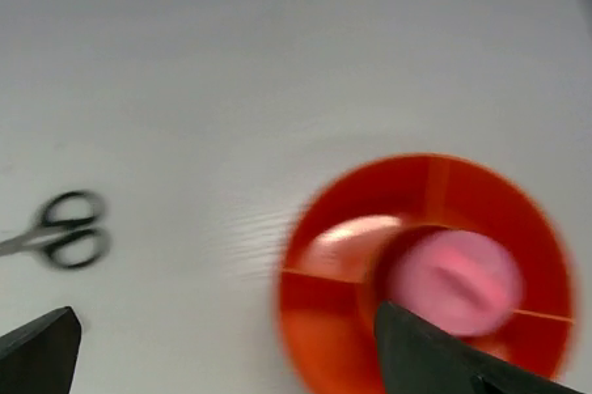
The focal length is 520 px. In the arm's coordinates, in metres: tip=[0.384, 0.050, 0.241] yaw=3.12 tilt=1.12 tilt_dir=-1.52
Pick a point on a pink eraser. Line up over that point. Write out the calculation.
Pink eraser: at (466, 278)
Going straight down, the gripper lands at: (285, 352)
Offset right in the image ≈ 0.083 m
Offset up in the image ≈ 0.020 m
Image right, in the arm's axes = (cos(yaw), sin(yaw)) = (cos(3.12), sin(3.12)) = (-1.000, 0.022)
Image up, in the arm's axes = (-sin(yaw), cos(yaw)) = (-0.022, -1.000)
Move = offset right × image right + offset up × image up = 0.083 × (-1.000, 0.022) + 0.020 × (-0.022, -1.000) = (-0.083, -0.018) m
New position = tip + move = (0.384, 0.050) + (-0.083, -0.018) = (0.301, 0.032) m
Length of the move = √((-0.083)² + (-0.018)²) = 0.085 m
Lined up before the move (within 0.02 m)? 0.085 ≥ 0.02, so no
